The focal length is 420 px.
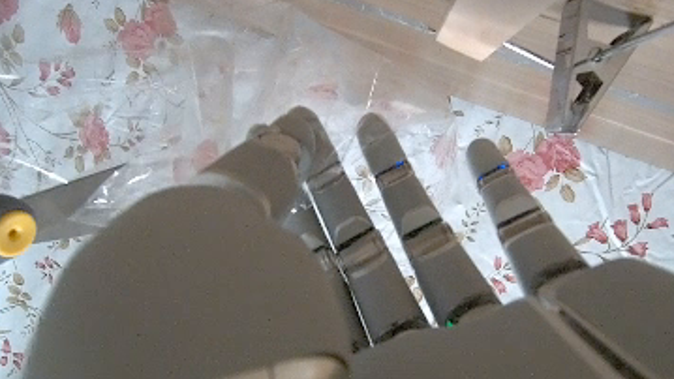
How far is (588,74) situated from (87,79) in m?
0.718

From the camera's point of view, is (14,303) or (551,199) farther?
(14,303)

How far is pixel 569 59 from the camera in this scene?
17.5 centimetres

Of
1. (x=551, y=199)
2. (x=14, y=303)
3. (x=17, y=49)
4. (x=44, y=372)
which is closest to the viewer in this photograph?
(x=44, y=372)

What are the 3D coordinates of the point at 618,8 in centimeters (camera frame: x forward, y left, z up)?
(17.0, -11.2, 6.5)

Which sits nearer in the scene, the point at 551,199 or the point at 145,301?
the point at 145,301

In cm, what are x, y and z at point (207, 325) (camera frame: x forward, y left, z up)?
(4.7, 1.5, -1.5)

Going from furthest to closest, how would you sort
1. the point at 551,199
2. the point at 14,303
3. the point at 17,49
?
the point at 14,303 > the point at 17,49 > the point at 551,199

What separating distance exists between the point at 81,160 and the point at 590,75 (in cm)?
74.9

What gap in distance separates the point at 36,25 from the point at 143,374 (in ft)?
2.650

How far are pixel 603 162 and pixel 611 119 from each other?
19.8cm

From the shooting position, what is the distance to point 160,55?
0.653 meters

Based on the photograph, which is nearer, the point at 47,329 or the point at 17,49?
the point at 47,329

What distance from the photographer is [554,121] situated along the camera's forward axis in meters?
0.182

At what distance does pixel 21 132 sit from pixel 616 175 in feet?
2.926

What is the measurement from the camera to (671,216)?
52.0cm

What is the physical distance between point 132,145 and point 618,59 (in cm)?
67.2

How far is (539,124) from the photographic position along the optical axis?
52.8 cm

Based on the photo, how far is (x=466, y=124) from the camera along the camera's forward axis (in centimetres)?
57.0

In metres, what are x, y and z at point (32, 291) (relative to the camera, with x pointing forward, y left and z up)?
(0.759, 0.551, -0.173)

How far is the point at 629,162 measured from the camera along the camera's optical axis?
527 millimetres

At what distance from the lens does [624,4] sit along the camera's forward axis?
166 millimetres

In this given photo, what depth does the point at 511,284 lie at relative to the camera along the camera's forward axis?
0.566m
